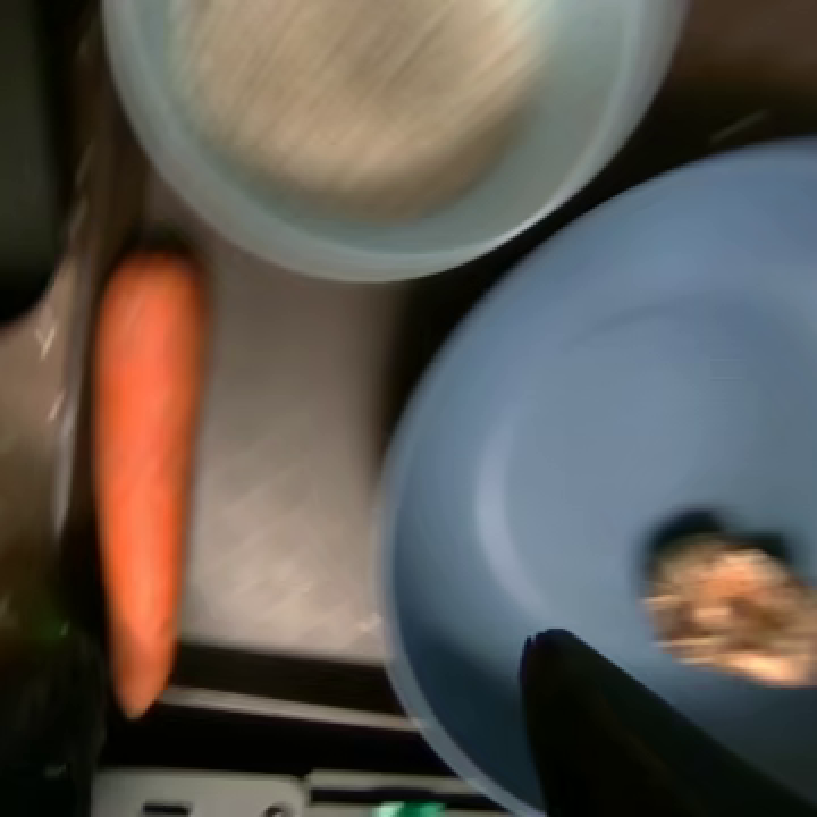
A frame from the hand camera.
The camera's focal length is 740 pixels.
1. After spinning the image a full circle, would the blue bowl located at 745,359 lie left or right of centre? Format: JSON
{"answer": "right"}
2. After the wrist spins the camera 360 degrees about its viewing axis, where does the carrot appear, left or right? Format: JSON
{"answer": "left"}
